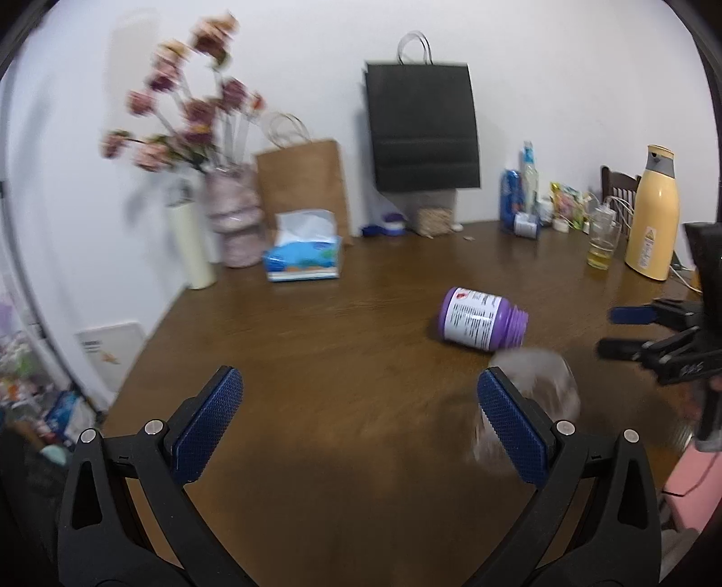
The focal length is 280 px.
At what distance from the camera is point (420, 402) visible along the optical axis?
0.801ft

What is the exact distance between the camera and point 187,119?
0.371 meters

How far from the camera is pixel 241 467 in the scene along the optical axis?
18.9cm

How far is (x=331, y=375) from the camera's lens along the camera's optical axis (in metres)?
0.290

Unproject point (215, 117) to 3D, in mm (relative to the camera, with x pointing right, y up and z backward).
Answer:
(-271, 323, -405)

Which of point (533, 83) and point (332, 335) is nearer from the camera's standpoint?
point (332, 335)

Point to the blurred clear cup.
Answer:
(536,383)

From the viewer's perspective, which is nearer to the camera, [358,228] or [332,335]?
[332,335]

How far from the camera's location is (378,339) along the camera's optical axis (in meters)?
0.340

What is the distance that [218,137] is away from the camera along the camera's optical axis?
0.472 metres

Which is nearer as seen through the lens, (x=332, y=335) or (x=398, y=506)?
(x=398, y=506)

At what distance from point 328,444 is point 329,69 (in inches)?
29.60

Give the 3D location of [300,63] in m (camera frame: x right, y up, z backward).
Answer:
(-0.143, 0.556, -0.514)

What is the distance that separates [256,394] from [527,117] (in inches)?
39.84

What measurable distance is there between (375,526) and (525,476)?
5.65 inches

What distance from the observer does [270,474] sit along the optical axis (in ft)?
0.604

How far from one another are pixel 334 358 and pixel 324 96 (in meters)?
0.611

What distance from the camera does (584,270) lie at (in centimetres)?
44.3
